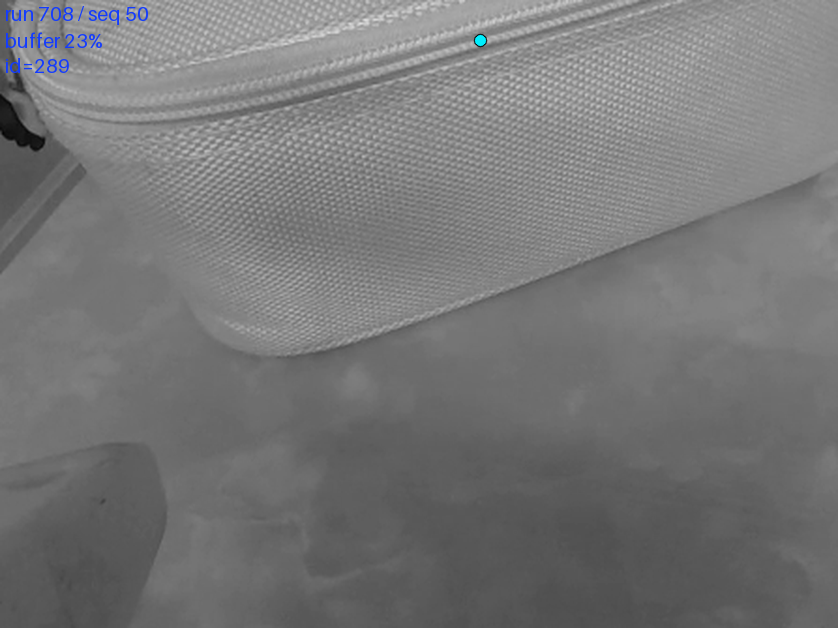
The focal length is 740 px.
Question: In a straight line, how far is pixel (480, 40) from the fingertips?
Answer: 8.2 cm

